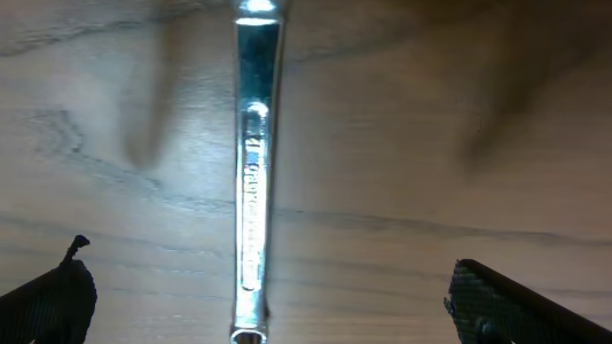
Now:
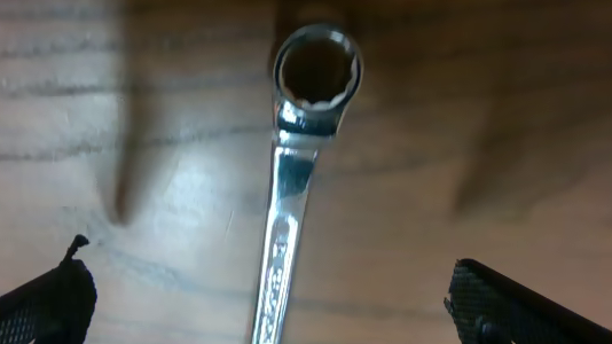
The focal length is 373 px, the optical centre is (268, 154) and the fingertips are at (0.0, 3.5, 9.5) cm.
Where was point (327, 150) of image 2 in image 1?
[296, 25]
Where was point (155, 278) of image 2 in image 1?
[136, 187]
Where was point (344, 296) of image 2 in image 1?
[333, 204]
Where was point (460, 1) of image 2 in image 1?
out of view
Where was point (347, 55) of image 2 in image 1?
out of view
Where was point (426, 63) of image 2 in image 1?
out of view
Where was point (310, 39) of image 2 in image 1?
out of view
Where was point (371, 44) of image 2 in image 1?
out of view
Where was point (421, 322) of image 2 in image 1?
[418, 235]
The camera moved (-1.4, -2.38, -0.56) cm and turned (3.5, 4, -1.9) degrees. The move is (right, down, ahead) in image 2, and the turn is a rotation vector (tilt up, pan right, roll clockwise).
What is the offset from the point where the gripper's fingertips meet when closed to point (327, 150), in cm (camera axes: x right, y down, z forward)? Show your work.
Same point in image 1: (296, 25)
Lens distortion: small
With the camera's turn undone = (296, 25) rotated by (-3.5, -4, 1.9) degrees = (273, 51)
Parallax in y = 51 − 150 = -99 px
Pixels from centre = 51 − 154 = -103 px
Depth = (focal length × move down − pixels from centre × move ahead) / parallax = (373 × (-2.38) − (-103) × (-0.56)) / (-99) = (-887.74 − 57.68) / (-99) = -945.42 / (-99) = 9.5 cm
Right of the camera = (x − centre x) × depth / focal length = (327 − 268) × 9.5 / 373 = 1.5 cm
Down from the camera = (y − centre y) × depth / focal length = (150 − 154) × 9.5 / 373 = -0.1 cm
Offset = (right, down, depth) − fingertips = (1.5, -0.1, 9.5) − (0.0, 3.5, 9.5) = (1.5, -3.6, 0.0) cm
Would the fingertips close on that exact spot? no
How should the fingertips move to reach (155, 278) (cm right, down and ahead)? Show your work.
Same point in image 1: (136, 187)
Lens distortion: small
With the camera's turn undone = (136, 187) rotated by (-3.5, -4, 1.9) degrees = (103, 206)
Parallax in y = 206 − 278 = -72 px
Pixels from centre = 206 − 154 = 52 px
Depth = (focal length × move down − pixels from centre × move ahead) / parallax = (373 × (-2.38) − 52 × (-0.56)) / (-72) = (-887.74 − (-29.12)) / (-72) = -858.62 / (-72) = 11.9 cm
Right of the camera = (x − centre x) × depth / focal length = (155 − 268) × 11.9 / 373 = -3.6 cm
Down from the camera = (y − centre y) × depth / focal length = (278 − 154) × 11.9 / 373 = 4.0 cm
Offset = (right, down, depth) − fingertips = (-3.6, 4.0, 11.9) − (0.0, 3.5, 9.5) = (-3.6, 0.5, 2.4) cm
Would the fingertips close on that exact spot? no
